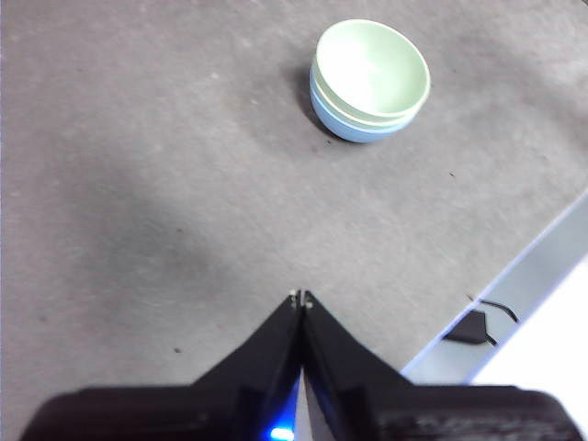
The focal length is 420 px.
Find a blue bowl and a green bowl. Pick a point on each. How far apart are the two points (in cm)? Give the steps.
Blue bowl: at (344, 129), depth ≈ 51.1 cm
Green bowl: at (372, 73), depth ≈ 55.5 cm
Difference in the image plane ≈ 9.3 cm
Depth difference = 55.5 - 51.1 = 4.4 cm
Total distance = √(difference in the image plane² + depth difference²) = √(9.3² + 4.4²) = 10.3 cm
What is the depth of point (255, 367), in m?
0.085
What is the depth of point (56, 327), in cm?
38.7
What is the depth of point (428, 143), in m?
0.574
